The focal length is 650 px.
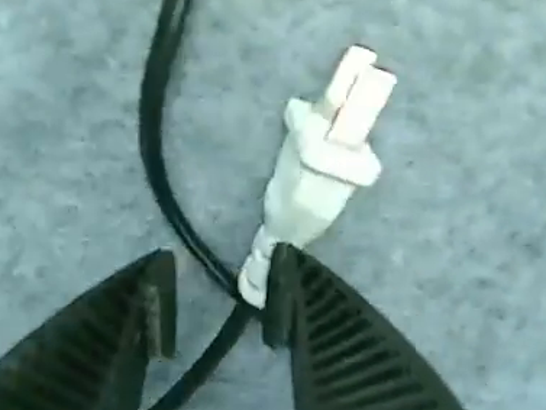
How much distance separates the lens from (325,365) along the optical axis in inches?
3.85

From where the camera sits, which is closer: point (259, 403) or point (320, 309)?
point (320, 309)

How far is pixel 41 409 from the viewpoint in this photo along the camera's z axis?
0.088 metres

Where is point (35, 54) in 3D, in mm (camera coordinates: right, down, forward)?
(-43, -27, 115)

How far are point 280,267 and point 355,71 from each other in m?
0.038

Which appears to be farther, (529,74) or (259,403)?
(259,403)

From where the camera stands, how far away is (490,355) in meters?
0.149

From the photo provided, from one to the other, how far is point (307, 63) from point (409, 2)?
2.1 centimetres

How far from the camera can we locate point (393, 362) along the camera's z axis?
0.323 ft

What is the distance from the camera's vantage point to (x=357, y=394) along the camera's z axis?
93mm

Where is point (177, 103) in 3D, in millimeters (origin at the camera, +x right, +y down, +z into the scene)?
(-18, -19, 121)

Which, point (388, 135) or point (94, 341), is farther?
point (388, 135)

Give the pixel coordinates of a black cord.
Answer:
[161,96]

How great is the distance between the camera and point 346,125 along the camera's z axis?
4.65 inches

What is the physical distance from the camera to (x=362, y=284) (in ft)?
0.458

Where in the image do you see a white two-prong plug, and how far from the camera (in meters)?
(323, 170), 0.117 meters

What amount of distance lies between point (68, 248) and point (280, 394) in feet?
0.187

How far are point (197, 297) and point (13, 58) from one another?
60mm

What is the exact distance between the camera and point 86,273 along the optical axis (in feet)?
0.437
